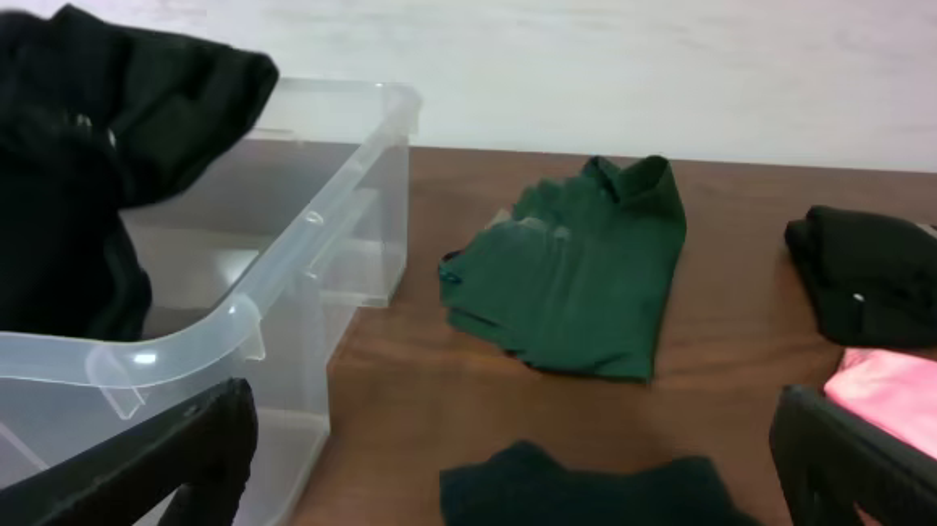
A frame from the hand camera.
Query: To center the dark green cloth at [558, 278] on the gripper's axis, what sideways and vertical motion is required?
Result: 0.027 meters right and 0.090 meters down
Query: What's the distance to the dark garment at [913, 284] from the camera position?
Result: 0.340 meters
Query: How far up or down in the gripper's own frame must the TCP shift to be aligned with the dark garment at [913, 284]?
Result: 0.101 meters down
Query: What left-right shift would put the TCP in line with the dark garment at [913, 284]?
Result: 0.261 meters right
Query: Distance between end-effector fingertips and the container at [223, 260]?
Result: 0.384 meters
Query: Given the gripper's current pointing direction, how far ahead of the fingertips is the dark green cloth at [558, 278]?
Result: 0.214 meters
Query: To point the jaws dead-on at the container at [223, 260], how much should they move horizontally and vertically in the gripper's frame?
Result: 0.227 meters left and 0.117 meters down
